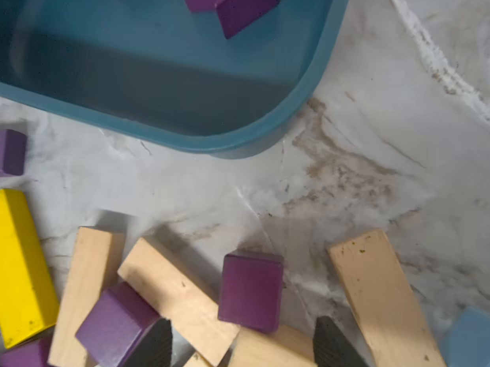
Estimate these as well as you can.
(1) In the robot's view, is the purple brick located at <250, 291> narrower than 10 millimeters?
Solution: No
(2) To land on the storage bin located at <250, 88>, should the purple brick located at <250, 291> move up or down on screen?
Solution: Up
